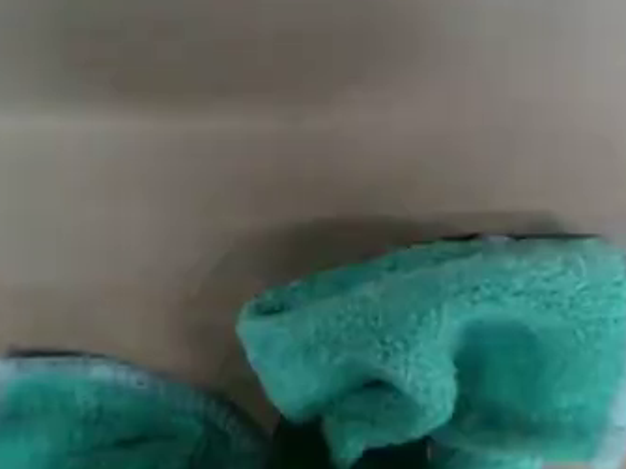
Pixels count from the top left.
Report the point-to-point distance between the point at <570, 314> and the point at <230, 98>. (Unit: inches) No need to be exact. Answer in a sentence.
Taking depth into account, the point at <570, 314> and the point at <230, 98> are 3 inches apart.
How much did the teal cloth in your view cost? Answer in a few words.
Can't tell from the photo.
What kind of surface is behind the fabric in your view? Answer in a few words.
A plain beige-brown surface.
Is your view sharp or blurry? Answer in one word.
Blurry
